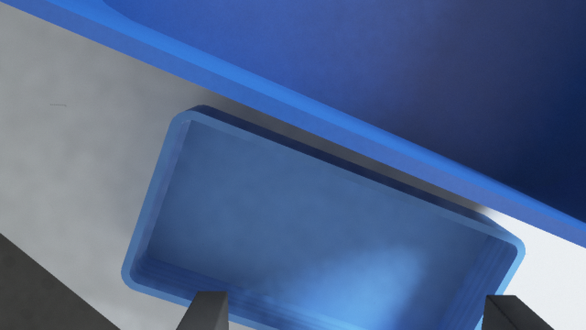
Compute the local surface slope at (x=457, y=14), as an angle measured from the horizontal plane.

roughly 0 degrees

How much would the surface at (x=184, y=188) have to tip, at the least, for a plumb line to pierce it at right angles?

roughly 0 degrees

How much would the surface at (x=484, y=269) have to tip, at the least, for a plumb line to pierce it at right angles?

roughly 90 degrees

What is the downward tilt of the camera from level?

roughly 76 degrees

